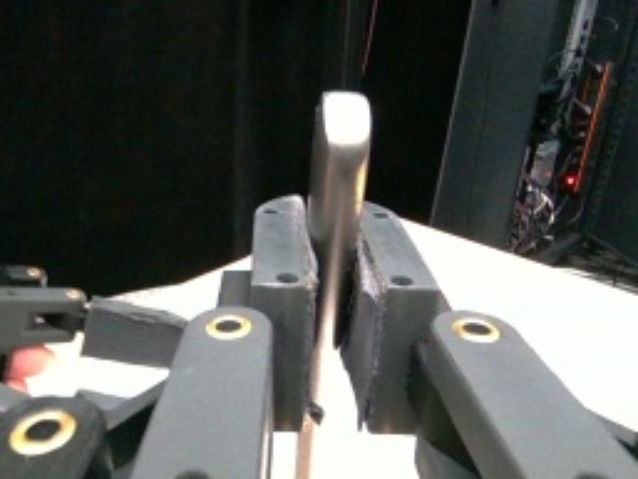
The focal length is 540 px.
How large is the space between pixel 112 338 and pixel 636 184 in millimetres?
1871

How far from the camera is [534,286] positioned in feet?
1.692

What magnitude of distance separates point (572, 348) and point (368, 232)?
0.388m

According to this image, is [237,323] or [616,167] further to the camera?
[616,167]

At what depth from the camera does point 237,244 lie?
158.0 centimetres

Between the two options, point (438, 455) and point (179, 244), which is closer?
point (438, 455)

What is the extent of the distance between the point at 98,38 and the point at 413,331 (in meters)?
1.265

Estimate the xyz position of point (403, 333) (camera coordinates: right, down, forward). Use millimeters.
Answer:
(12, 14, 81)

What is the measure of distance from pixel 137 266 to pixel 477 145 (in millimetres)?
986

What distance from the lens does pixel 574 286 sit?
0.519 m

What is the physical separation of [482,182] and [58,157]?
3.649 feet

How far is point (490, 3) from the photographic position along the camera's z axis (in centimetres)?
140.6

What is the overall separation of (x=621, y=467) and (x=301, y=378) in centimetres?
4.3

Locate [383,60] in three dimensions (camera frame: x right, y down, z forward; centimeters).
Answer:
(16.8, -47.1, 142.8)

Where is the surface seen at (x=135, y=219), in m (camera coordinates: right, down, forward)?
(-0.469, -0.050, 1.342)

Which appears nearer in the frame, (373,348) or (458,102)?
(373,348)

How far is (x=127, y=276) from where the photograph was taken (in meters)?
1.378

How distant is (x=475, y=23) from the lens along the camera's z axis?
1.332 meters

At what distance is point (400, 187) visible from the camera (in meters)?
1.512

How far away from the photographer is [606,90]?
178.7 cm

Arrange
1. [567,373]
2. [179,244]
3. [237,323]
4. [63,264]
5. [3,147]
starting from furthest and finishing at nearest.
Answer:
[179,244]
[63,264]
[3,147]
[567,373]
[237,323]

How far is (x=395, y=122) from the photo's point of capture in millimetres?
1459

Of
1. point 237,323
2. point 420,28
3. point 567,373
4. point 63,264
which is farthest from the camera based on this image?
point 420,28
